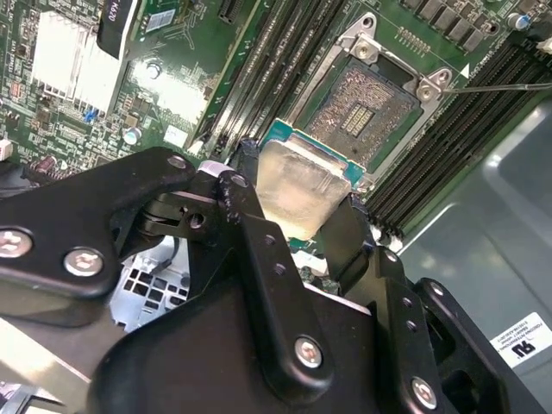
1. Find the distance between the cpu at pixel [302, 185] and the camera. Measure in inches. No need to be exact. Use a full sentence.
Seen from the camera, the cpu at pixel [302, 185] lies at a depth of 6 in.
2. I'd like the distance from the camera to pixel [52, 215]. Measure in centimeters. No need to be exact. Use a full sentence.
The depth of pixel [52, 215] is 7 cm.
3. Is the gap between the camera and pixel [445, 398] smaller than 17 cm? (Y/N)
Y
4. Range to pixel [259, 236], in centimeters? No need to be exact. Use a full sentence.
The camera is separated from pixel [259, 236] by 8 cm.
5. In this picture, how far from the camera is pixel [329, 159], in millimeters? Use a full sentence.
The depth of pixel [329, 159] is 141 mm.
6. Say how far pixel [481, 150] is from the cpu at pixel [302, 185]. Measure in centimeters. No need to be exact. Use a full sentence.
The vector from pixel [481, 150] to the cpu at pixel [302, 185] has a length of 15 cm.
